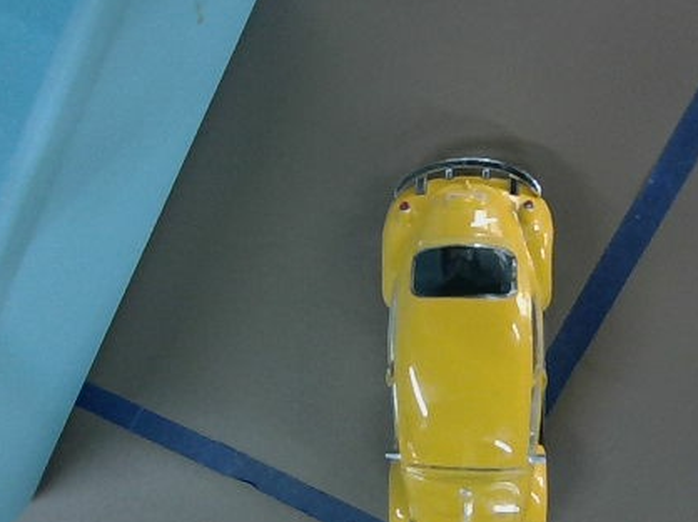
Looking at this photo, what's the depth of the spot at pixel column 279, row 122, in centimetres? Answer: 23.2 centimetres
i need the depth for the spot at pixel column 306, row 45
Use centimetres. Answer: 22.6 centimetres
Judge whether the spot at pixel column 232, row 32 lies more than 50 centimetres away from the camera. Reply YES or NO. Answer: NO
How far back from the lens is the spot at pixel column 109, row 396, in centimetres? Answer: 26.0 centimetres
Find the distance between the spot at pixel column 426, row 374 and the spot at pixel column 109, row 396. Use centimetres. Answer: 11.8 centimetres
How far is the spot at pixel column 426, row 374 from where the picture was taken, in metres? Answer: 0.196 metres
